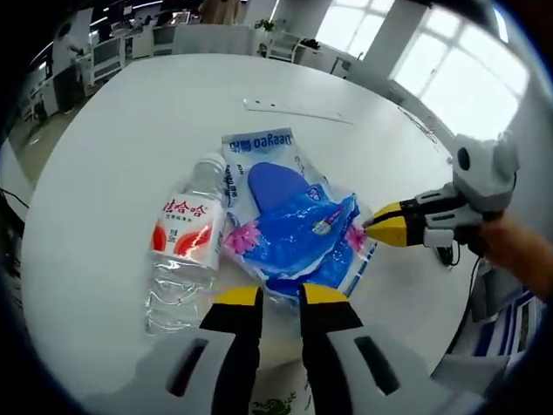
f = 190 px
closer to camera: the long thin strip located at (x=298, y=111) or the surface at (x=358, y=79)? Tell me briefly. Looks like the long thin strip located at (x=298, y=111).
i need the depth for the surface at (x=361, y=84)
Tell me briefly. Maybe 1.200m.
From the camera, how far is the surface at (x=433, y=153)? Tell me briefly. About 0.693m from the camera.
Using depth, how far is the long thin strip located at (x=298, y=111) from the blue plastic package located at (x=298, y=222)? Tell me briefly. 0.315m or so.
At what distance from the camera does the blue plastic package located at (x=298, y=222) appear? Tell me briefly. Roughly 0.160m.
